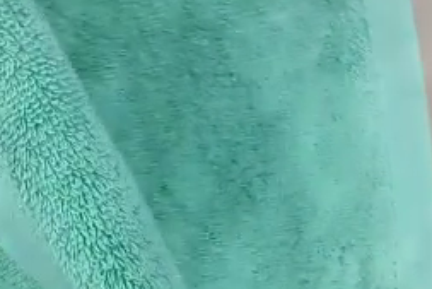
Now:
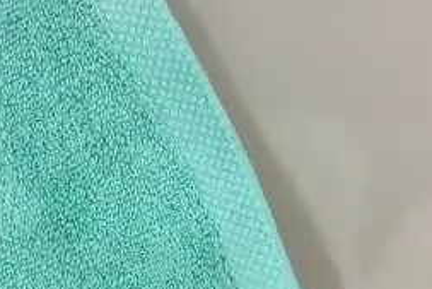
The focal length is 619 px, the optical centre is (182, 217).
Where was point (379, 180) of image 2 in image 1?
out of view
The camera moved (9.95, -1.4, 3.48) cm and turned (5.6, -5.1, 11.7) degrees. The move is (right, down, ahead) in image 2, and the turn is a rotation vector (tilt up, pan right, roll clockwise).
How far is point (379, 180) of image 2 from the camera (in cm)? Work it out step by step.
Same point in image 1: out of view, so can't triangulate
Depth ≈ 17.2 cm
